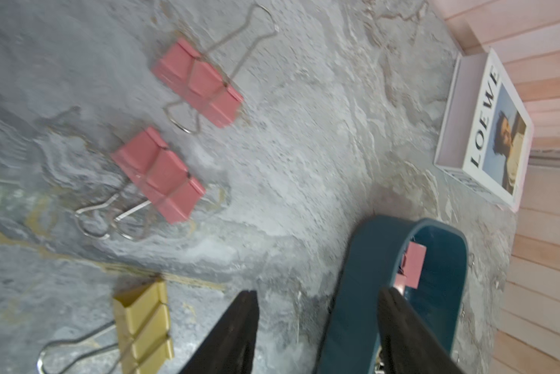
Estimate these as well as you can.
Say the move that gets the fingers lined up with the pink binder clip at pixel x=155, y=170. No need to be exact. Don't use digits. Left: ninety millimetres, up: fifteen millimetres.
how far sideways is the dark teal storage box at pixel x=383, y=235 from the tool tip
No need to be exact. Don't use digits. Right: sixty-one millimetres.
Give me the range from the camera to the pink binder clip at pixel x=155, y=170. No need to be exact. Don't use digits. One hundred forty-three millimetres.
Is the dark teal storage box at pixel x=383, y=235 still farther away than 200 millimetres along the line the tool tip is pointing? No.
